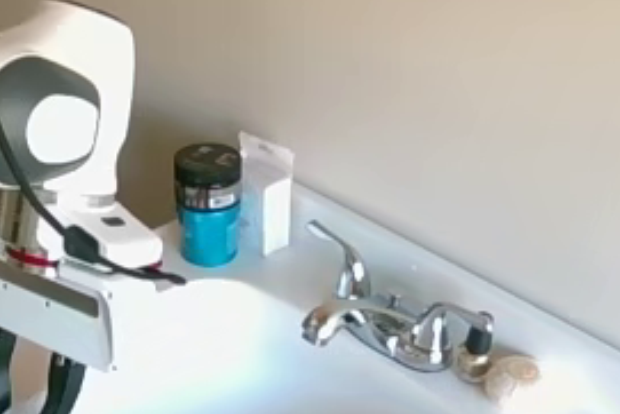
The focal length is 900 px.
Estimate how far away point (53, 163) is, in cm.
58.6
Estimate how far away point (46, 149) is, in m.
0.578
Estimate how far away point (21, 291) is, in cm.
69.7
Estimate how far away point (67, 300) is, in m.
0.675
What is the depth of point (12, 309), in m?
0.703
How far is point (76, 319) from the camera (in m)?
0.672
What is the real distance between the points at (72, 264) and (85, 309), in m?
0.036
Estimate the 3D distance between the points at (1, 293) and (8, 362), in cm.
6.5
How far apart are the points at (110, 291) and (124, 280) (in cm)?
1.4
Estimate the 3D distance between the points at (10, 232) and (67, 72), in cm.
13.7
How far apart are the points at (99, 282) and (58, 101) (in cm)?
13.6
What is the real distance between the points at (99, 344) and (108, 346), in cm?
0.9
